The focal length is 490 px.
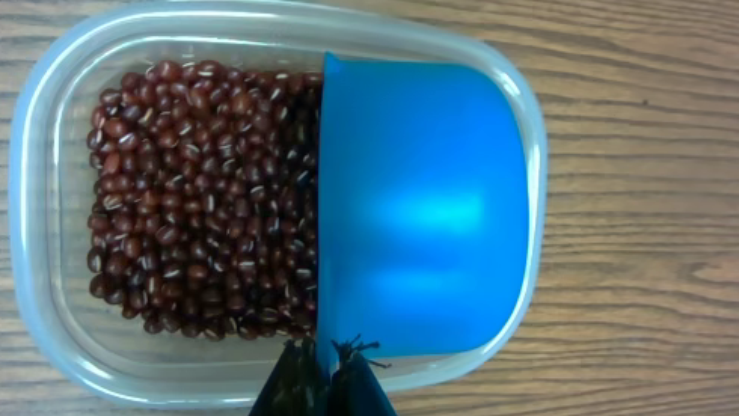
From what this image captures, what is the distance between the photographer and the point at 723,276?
30.8 cm

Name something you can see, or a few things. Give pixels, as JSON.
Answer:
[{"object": "small blue scoop", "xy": [427, 207]}, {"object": "clear tub", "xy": [55, 107]}]

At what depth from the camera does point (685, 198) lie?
290mm

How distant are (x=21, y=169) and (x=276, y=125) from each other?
0.255 feet

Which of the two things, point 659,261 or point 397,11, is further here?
point 659,261

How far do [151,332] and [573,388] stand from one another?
23.2 centimetres

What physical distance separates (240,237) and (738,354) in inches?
12.78

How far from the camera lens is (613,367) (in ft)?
0.951

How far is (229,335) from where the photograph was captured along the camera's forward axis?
0.603ft

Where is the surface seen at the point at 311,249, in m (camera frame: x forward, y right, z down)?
(0.173, -0.021, 0.015)

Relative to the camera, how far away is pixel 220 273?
0.547 ft

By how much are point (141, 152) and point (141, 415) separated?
0.123m

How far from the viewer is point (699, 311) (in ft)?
1.002

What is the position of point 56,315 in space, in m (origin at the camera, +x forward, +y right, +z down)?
(0.128, -0.086, 0.030)

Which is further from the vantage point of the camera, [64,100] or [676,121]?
[676,121]

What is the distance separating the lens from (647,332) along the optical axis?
295 millimetres

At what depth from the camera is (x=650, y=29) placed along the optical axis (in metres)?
0.266
